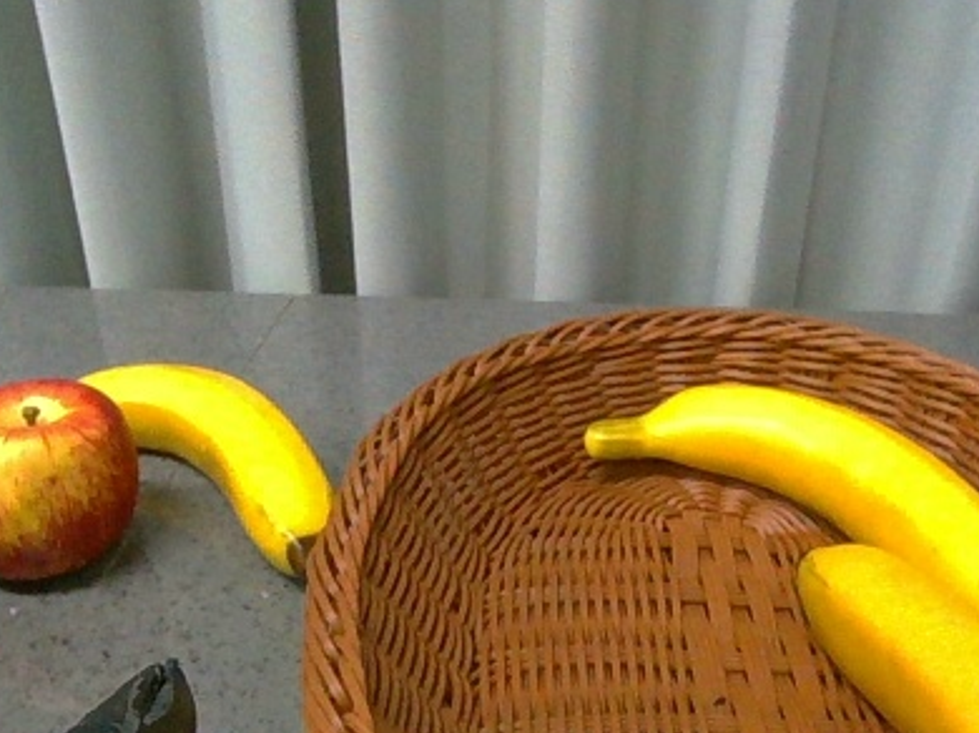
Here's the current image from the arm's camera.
- Would pushing the apple near (36, 458) toward the gripper mean moving it leftward in the camera's view? Answer in JSON.
- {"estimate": "no"}
- A gripper heading camera-right to come level with the apple near (36, 458) halts here. Which error is this, overshot or stopped short? Answer in JSON.
- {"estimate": "overshot"}
